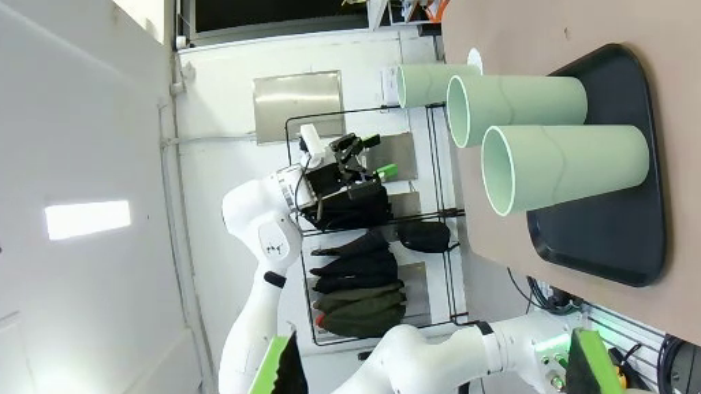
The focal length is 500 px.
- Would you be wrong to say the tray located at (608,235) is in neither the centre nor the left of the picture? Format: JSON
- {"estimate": "no"}
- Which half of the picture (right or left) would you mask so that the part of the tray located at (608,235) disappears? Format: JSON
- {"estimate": "right"}
